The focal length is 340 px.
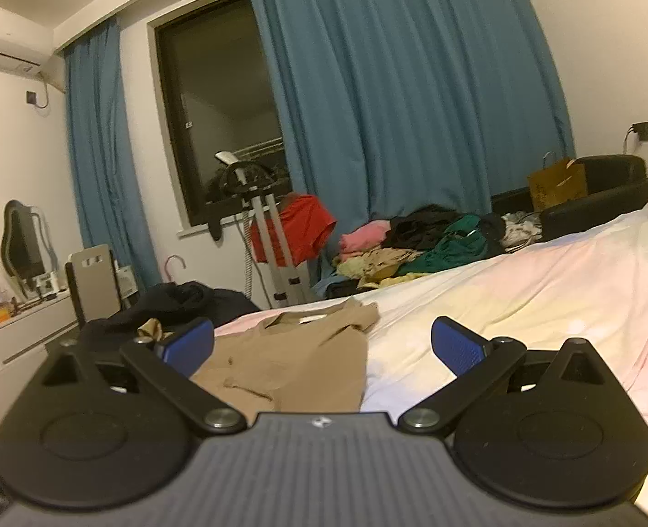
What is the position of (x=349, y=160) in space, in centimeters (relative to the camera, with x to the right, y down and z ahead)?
(12.7, -50.4, 160.2)

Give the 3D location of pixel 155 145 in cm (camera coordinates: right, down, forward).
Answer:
(-102.2, -69.4, 178.0)

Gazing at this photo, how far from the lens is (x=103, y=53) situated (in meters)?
1.54

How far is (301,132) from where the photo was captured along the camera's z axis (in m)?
1.60

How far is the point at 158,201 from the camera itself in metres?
1.85

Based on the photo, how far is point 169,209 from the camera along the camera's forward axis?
1.86m

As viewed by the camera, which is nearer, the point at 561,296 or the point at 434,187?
the point at 561,296

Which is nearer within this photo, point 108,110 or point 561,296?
point 561,296

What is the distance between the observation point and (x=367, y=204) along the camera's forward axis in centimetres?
163.5

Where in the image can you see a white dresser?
(20, 335)

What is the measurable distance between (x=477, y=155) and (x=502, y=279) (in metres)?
1.20

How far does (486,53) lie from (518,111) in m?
0.37

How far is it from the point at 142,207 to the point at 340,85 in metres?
1.35

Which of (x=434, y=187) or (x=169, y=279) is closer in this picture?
(x=434, y=187)

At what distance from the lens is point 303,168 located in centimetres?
162.4

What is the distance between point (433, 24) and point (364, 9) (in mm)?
381

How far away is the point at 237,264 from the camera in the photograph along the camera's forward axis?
6.141 ft

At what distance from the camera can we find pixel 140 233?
71.75 inches
